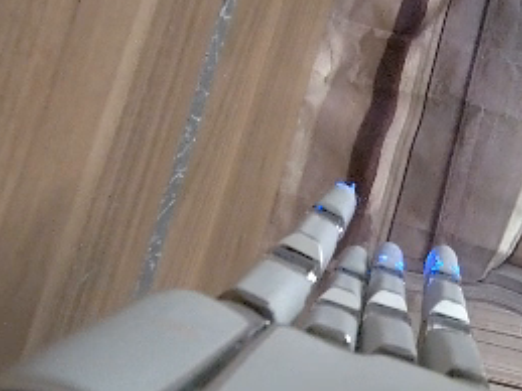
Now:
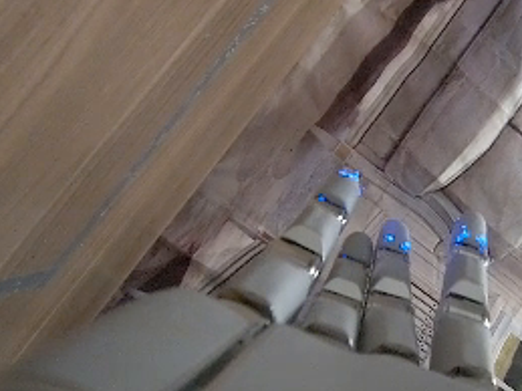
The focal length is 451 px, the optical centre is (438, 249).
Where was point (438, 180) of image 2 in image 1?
[498, 251]
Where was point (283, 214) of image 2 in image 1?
hidden
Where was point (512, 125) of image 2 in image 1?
out of view
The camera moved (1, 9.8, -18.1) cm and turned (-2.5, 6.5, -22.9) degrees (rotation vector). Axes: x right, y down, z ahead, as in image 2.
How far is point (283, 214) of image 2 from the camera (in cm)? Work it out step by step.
Same point in image 1: hidden, so can't triangulate
Estimated depth ≈ 70.8 cm
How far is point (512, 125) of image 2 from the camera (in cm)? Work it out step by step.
Same point in image 1: out of view, so can't triangulate
Estimated depth ≈ 73.0 cm
